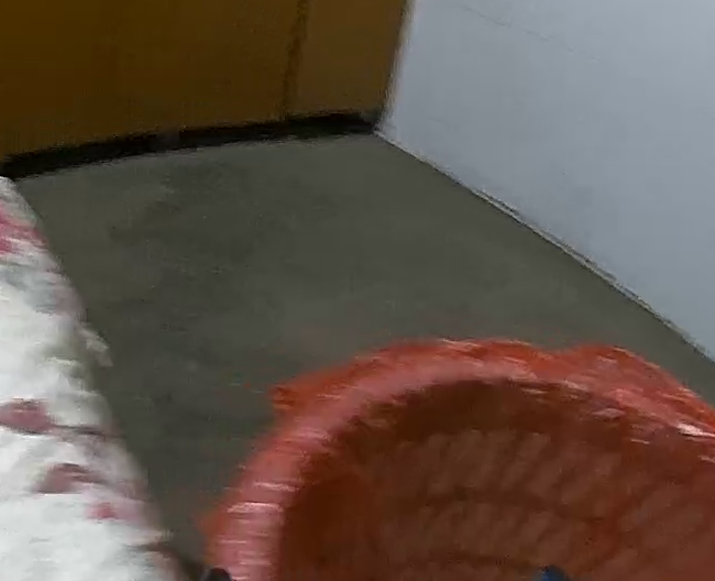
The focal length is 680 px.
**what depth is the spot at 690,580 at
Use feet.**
Roughly 1.0 ft from the viewpoint.

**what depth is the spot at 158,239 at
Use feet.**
Roughly 4.6 ft from the viewpoint.

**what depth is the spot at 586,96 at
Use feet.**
Roughly 5.1 ft from the viewpoint.

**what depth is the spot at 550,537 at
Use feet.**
Roughly 1.2 ft from the viewpoint.

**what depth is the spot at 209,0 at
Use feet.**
Roughly 5.4 ft from the viewpoint.

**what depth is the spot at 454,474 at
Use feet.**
Roughly 1.1 ft from the viewpoint.

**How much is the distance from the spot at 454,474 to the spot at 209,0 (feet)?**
~5.3 ft

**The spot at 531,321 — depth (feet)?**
Estimated at 4.5 ft.

